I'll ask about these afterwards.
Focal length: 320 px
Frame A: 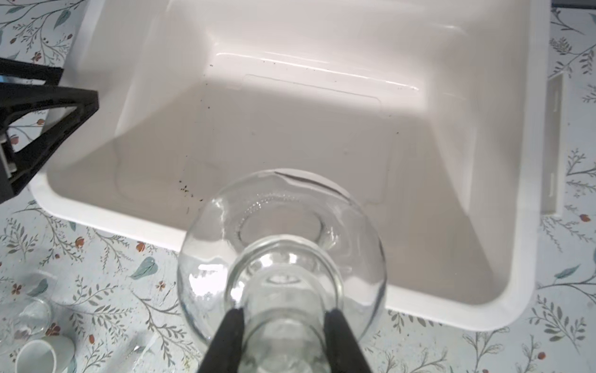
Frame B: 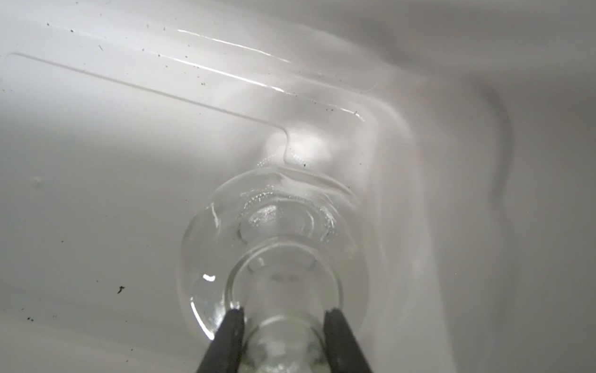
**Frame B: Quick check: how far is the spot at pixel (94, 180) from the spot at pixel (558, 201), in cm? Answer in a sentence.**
The distance of the spot at pixel (94, 180) from the spot at pixel (558, 201) is about 29.0 cm.

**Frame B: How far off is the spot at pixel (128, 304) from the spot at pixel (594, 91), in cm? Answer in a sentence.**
As the crow flies, the spot at pixel (594, 91) to the spot at pixel (128, 304) is 31.7 cm.

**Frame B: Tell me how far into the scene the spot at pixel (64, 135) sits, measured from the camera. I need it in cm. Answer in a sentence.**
Along the camera's viewing axis, the spot at pixel (64, 135) is 18.5 cm out.

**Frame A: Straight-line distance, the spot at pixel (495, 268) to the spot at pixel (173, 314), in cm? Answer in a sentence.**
The segment joining the spot at pixel (495, 268) and the spot at pixel (173, 314) has a length of 31.8 cm.

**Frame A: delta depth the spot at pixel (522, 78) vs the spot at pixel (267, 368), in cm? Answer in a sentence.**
The depth gap between the spot at pixel (267, 368) and the farther spot at pixel (522, 78) is 13.2 cm.

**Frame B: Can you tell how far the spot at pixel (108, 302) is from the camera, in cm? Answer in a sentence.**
The distance from the camera to the spot at pixel (108, 302) comes out to 21.2 cm.

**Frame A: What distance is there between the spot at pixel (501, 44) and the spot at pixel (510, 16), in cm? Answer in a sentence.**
The straight-line distance between the spot at pixel (501, 44) and the spot at pixel (510, 16) is 1.8 cm.

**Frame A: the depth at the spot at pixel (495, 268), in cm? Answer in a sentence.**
The spot at pixel (495, 268) sits 20.5 cm from the camera.

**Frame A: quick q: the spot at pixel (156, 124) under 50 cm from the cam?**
Yep.

